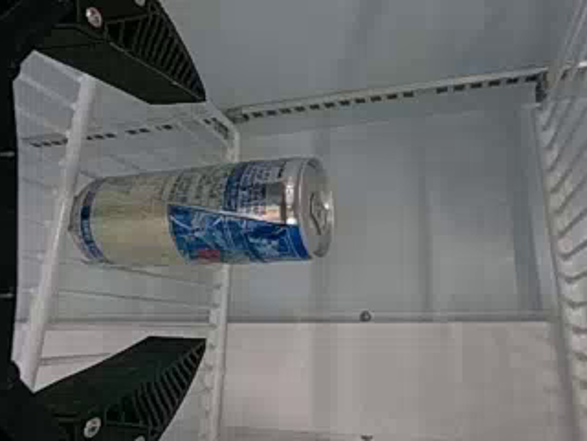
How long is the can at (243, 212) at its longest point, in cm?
14.0 centimetres.

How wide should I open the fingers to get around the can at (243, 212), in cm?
4.9 centimetres.

